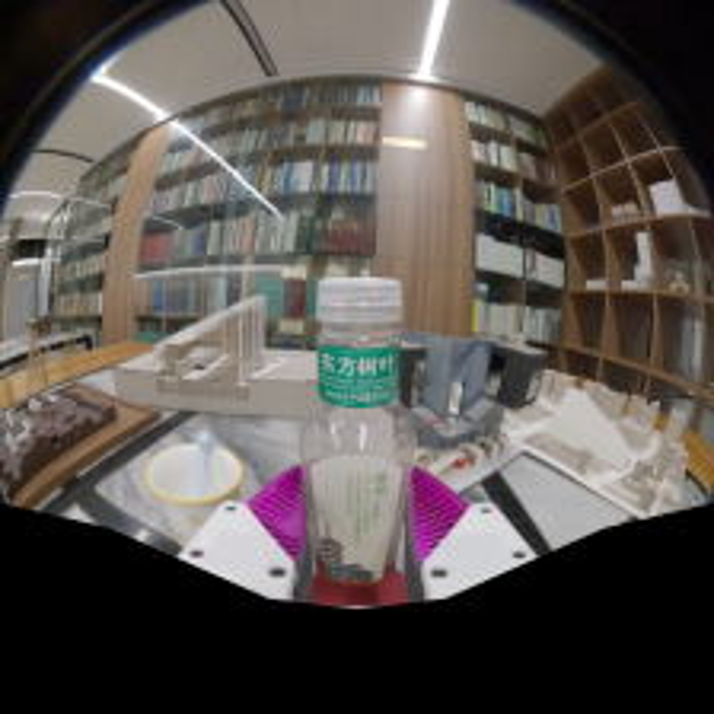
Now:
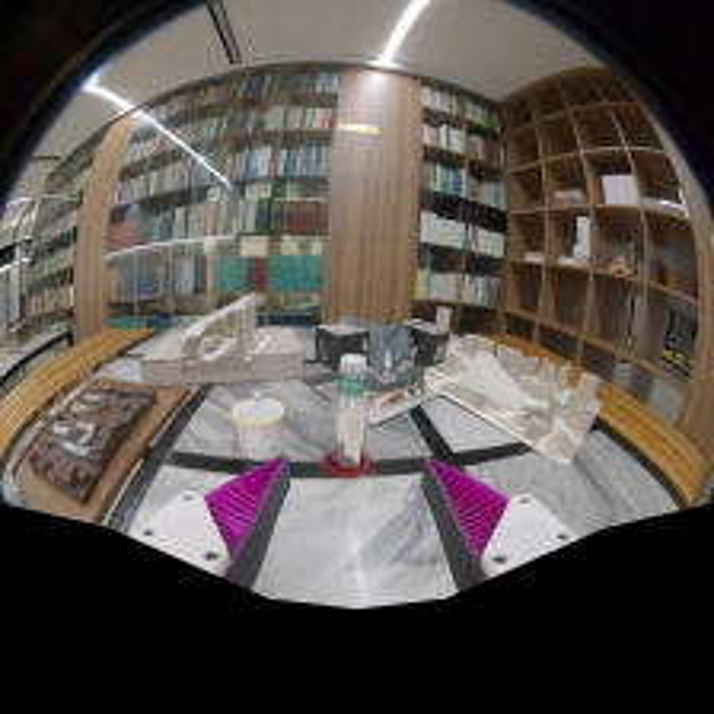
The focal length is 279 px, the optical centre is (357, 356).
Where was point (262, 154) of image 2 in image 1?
[304, 168]
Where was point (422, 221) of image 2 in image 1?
[478, 244]
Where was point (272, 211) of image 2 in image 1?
[314, 229]
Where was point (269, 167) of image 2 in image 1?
[311, 182]
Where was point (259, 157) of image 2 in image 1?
[300, 172]
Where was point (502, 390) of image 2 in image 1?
[602, 441]
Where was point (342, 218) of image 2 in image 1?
[391, 239]
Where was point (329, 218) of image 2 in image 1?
[377, 239]
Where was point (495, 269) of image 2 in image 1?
[556, 300]
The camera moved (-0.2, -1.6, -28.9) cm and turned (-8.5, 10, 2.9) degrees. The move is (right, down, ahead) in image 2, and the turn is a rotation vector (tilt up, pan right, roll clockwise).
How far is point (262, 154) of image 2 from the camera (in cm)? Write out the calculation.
Match in image 1: (304, 168)
Lens distortion: too large to triangulate
Depth ~ 175.1 cm
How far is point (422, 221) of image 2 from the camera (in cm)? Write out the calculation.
Match in image 1: (478, 244)
Lens distortion: too large to triangulate
Depth ~ 212.2 cm
